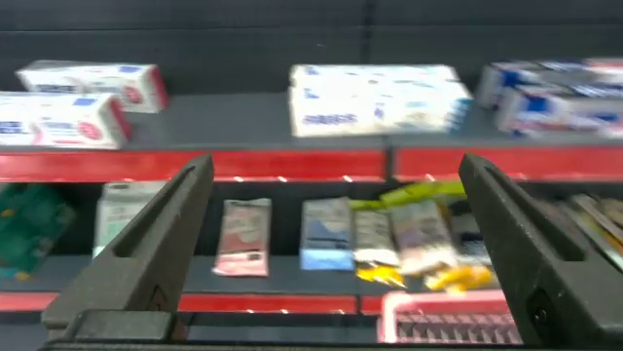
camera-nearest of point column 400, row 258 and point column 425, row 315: point column 425, row 315
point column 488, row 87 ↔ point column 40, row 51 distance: 82.6 centimetres
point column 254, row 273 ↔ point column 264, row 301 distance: 6.5 centimetres
